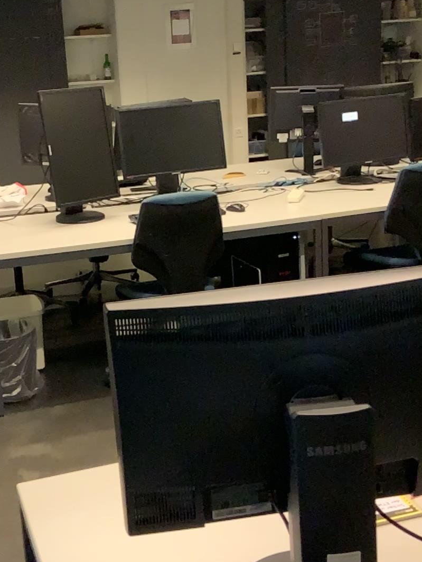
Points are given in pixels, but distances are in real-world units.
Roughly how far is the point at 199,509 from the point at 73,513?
358 mm

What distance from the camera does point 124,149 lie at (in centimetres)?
454

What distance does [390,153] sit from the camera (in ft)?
15.5

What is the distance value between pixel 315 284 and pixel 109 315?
30 cm

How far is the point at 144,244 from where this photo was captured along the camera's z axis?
3535mm

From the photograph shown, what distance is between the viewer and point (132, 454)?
47.3 inches

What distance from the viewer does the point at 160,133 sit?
14.2 ft

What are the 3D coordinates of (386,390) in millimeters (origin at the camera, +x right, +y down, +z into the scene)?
(250, 156, 1234)

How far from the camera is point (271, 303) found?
1.18 m

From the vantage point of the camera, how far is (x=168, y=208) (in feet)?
11.7

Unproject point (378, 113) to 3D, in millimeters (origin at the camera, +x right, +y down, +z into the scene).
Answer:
(930, -934, 4710)

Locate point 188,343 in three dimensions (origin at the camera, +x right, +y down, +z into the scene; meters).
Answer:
(-0.03, 0.08, 1.16)

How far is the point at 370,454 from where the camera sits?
4.13ft

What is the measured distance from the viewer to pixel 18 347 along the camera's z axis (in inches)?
144
